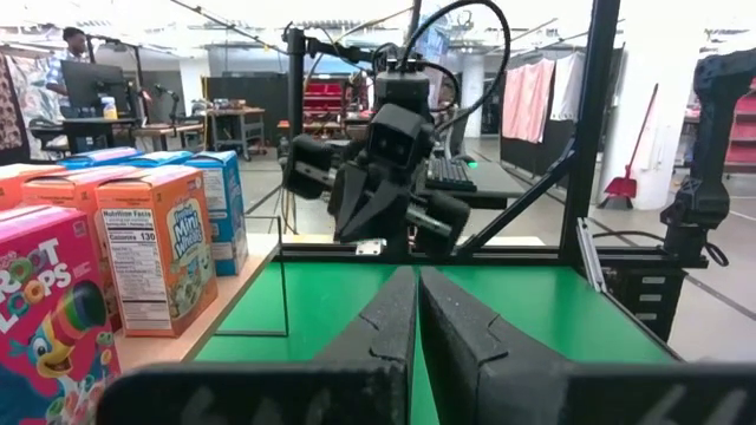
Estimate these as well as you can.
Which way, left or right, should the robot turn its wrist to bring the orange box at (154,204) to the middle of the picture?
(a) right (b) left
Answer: b
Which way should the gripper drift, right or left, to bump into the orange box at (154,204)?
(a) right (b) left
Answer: b
